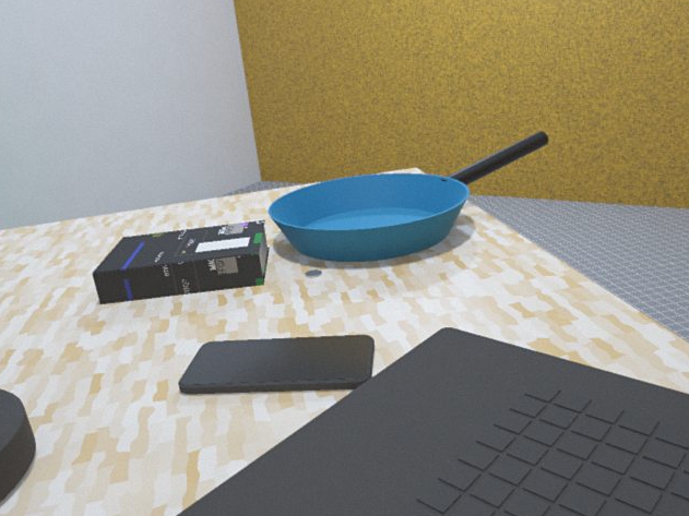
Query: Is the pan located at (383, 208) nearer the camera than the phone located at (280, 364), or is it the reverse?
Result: The phone.
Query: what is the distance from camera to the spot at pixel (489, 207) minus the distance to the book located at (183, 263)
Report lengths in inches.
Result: 89.4 in.
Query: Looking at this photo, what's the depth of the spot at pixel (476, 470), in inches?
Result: 12.9 in.
